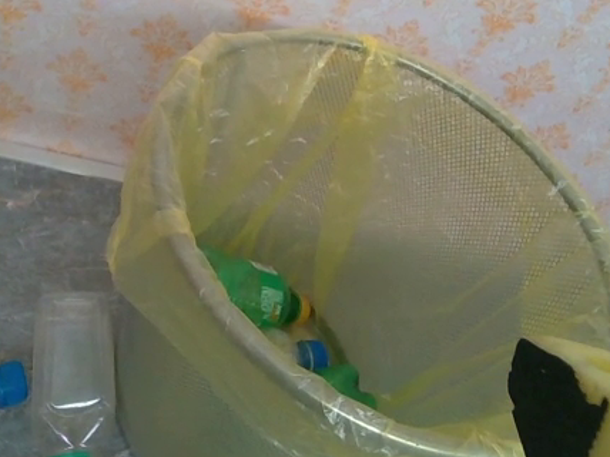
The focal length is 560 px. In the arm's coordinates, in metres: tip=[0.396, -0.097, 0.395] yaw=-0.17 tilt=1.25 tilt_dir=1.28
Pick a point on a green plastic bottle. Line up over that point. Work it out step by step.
Green plastic bottle: pixel (255, 292)
Spot straight below the gripper: below the image
Offset right in the image ≈ 0.130 m
Offset up in the image ≈ 0.220 m
Image right, in the arm's axes = (cos(yaw), sin(yaw)) = (cos(-0.17), sin(-0.17)) = (0.986, -0.169)
Image up, in the arm's axes = (-sin(yaw), cos(yaw)) = (0.169, 0.986)
Move = offset right × image right + offset up × image up = 0.130 × (0.986, -0.169) + 0.220 × (0.169, 0.986) = (0.165, 0.195) m
Goal = tip + move = (0.396, -0.097) + (0.165, 0.195) = (0.561, 0.098) m
Distance to move = √(0.165² + 0.195²) = 0.255 m
Lined up to begin with (within 0.02 m)? 0.255 ≥ 0.02, so no
